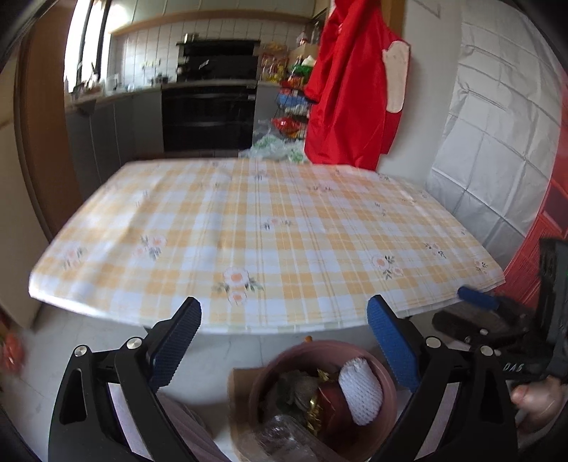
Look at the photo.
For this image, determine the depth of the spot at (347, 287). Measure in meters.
0.336 m
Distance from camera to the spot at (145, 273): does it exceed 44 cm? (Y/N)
N
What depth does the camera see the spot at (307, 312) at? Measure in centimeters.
29.4 cm
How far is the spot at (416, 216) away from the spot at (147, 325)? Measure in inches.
27.6 in
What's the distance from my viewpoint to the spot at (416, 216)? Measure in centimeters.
57.1 cm
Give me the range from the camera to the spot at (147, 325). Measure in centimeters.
24.1 cm
